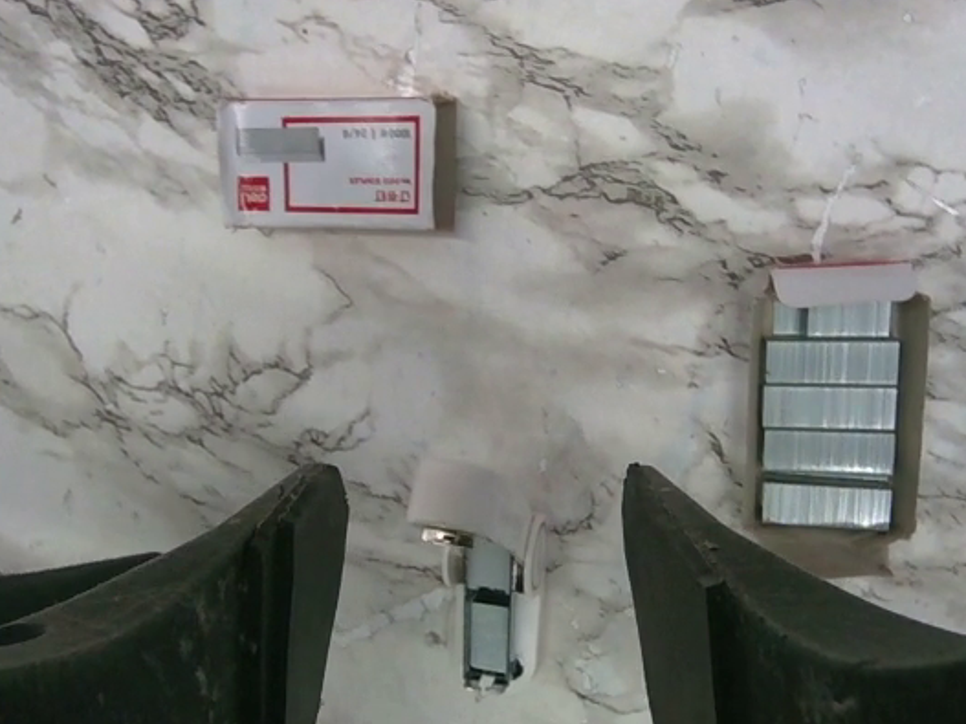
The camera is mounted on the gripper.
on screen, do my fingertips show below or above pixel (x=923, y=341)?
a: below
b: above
a: below
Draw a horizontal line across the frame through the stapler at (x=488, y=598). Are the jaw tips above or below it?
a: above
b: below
a: above
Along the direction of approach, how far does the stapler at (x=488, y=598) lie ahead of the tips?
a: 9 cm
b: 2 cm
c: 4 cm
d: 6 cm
b: 2 cm
